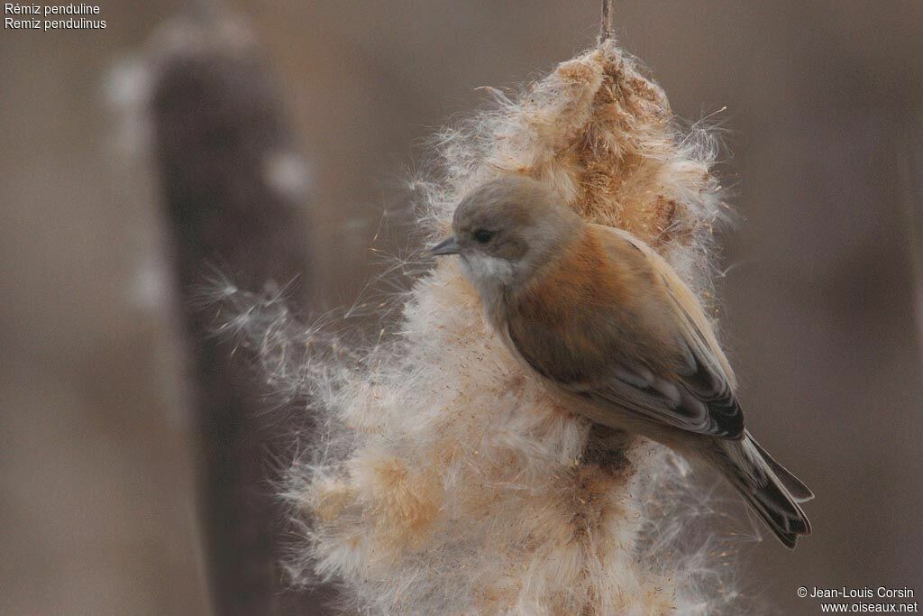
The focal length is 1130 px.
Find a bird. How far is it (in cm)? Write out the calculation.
Position in the image: (615, 335)
Edge pixels: (468, 194), (808, 521)
Apparent span = √((808 - 468)² + (521 - 194)²) = 472 px
Actual span ≈ 10.0 cm
Depth = focal length · actual span / apparent span = 1130 · 10.0 / 472 = 23.9 cm
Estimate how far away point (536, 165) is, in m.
0.247
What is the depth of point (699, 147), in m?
0.261
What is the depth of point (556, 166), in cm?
24.7
